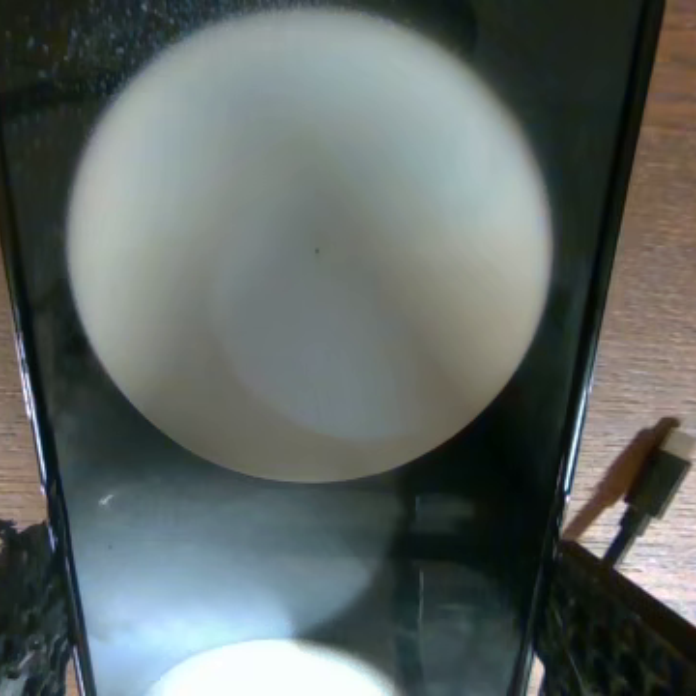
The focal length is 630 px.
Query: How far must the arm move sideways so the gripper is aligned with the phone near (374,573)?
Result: right 0.9 cm
